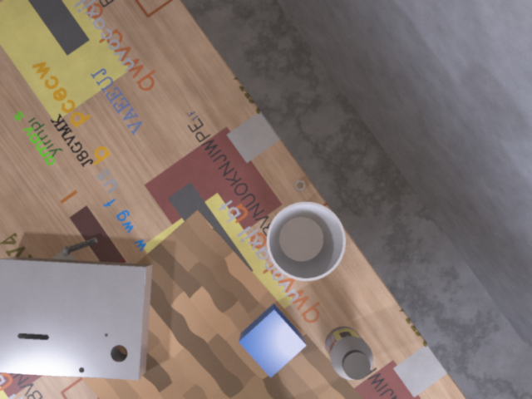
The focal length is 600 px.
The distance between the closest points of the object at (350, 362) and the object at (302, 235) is 8 cm.
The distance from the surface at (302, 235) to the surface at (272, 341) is 14 cm.
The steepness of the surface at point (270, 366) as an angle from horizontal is 0 deg.
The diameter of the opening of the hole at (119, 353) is 2 cm.
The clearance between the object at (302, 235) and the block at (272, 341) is 5 cm.
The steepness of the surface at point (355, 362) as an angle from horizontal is 0 deg.
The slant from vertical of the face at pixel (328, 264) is 9 deg.
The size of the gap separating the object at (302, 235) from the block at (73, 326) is 16 cm.
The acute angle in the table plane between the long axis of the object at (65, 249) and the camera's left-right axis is 19 deg.
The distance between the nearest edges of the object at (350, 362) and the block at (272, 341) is 3 cm.
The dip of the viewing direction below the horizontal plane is 88 deg.
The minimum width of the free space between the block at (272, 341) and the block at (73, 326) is 12 cm.
